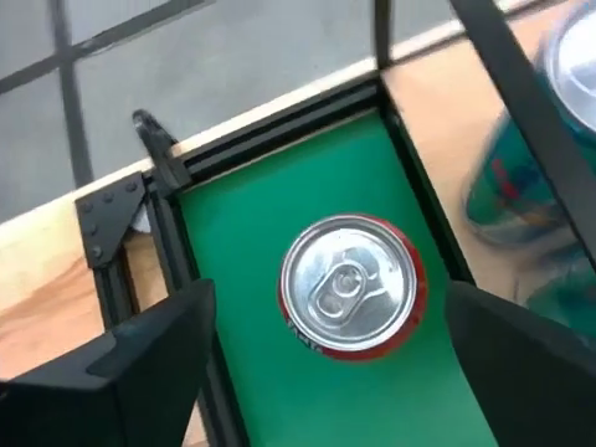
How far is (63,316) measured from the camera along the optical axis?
0.297 metres

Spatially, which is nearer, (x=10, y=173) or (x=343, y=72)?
(x=343, y=72)

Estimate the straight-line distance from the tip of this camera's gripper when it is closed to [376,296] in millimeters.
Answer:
55

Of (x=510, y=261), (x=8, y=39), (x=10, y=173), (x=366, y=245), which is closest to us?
(x=366, y=245)

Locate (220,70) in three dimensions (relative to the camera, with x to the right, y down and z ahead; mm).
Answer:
(-249, -492, 1291)

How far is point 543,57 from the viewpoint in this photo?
10.3cm

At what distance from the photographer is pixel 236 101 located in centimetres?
125.3

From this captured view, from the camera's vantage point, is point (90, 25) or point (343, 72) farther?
point (90, 25)

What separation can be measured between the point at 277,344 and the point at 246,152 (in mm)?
141

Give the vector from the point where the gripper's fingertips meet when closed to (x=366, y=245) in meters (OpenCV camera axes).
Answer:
(0.019, -0.011, 0.054)

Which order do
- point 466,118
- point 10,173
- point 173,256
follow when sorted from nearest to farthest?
point 466,118 < point 173,256 < point 10,173

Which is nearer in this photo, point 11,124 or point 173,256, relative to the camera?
point 173,256

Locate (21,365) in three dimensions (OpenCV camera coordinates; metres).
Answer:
(-0.207, 0.107, 0.296)

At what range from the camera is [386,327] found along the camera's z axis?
0.513 feet

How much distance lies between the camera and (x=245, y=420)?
25.9cm

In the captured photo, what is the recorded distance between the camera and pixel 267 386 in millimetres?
263

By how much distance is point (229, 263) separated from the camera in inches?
11.48

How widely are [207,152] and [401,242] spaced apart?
189mm

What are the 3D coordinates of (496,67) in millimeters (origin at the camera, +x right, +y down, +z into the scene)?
(51, -40, 104)

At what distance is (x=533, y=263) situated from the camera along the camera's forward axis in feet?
0.713

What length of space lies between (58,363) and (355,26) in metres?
1.352

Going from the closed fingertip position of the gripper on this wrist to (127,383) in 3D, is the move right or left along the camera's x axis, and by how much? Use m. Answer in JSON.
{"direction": "left", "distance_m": 0.035}

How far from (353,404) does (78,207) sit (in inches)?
9.54

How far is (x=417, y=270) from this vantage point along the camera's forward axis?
161mm

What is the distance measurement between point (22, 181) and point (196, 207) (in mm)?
1337

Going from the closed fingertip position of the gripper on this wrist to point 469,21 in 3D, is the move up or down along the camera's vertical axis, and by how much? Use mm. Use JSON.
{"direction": "up", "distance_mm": 75}

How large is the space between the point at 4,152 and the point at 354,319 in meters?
1.632
